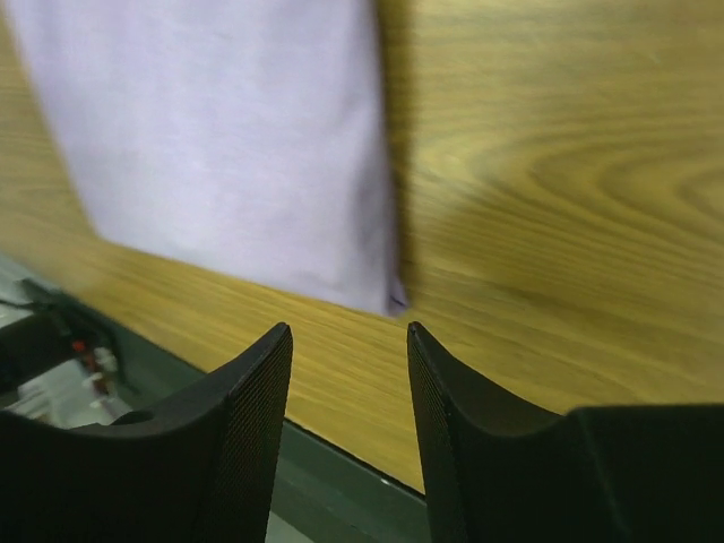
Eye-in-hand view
What's the distance from my viewpoint to point column 74, row 256?
a. 23.8 cm
b. 14.0 cm
c. 40.3 cm
c.
In this picture, how far from the camera is point column 500, row 41?
a. 12.8 cm
b. 23.6 cm
a.
Find the distance between point column 28, row 78 and the camera.
a. 30.6 cm
b. 56.2 cm
a.
which is nearer, point column 322, row 507 or point column 681, row 354
a. point column 681, row 354
b. point column 322, row 507
a.
